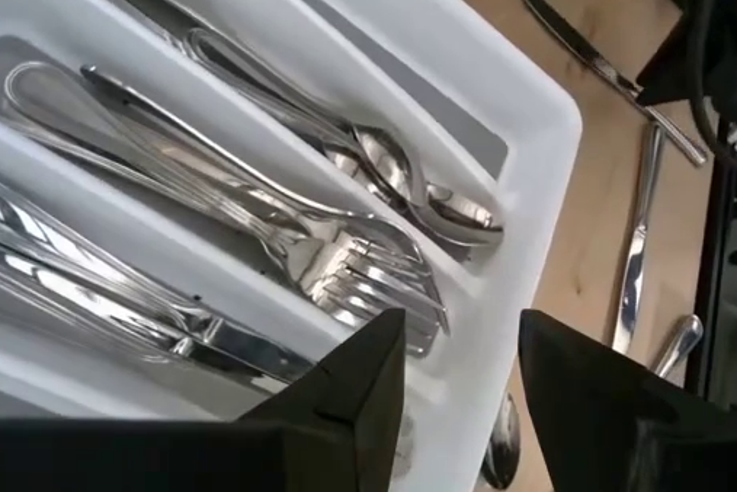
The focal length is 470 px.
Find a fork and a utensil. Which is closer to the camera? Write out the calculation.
Fork: pixel (348, 258), depth ≈ 21.7 cm
Utensil: pixel (573, 41), depth ≈ 36.9 cm
Compare the depths: 21.7 < 36.9
Closer to the camera: fork
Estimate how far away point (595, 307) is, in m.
0.32
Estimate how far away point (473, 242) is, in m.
0.25
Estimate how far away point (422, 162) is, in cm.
25.9
